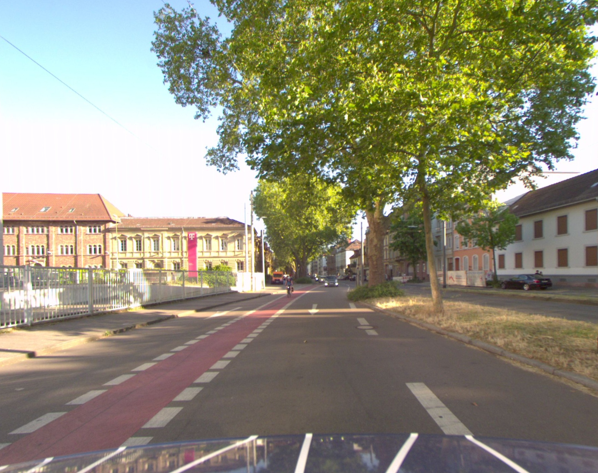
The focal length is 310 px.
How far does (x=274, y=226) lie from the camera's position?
197 feet

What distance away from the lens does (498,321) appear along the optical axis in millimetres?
8229

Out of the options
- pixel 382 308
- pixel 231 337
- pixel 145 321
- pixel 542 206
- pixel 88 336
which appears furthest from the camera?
pixel 542 206

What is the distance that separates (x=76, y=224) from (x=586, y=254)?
2749 inches

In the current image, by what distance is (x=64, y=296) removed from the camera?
54.4 feet

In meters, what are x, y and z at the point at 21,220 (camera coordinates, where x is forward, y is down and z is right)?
(54.48, -2.19, -46.26)

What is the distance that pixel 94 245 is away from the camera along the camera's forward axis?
54.9 meters

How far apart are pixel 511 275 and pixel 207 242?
165 feet

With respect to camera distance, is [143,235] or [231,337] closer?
[231,337]

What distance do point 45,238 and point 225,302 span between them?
51443 mm

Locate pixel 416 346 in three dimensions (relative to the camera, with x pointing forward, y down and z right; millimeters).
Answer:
(6649, 2474, 2654)

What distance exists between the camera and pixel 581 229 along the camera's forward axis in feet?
92.3

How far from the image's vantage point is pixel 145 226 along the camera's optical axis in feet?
183

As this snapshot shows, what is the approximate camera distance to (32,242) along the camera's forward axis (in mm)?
54163

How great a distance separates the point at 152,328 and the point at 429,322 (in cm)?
941

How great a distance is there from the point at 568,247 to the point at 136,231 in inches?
2364

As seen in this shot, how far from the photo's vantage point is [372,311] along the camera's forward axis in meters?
13.2

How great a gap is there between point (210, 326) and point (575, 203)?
111 feet

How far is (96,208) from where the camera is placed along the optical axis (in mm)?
57697

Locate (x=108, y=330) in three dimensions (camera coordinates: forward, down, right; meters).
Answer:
(9.98, 3.09, -6.18)

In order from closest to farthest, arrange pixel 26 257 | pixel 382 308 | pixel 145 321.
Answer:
pixel 145 321 < pixel 382 308 < pixel 26 257

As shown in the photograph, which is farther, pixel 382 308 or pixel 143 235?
pixel 143 235

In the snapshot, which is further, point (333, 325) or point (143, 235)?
point (143, 235)
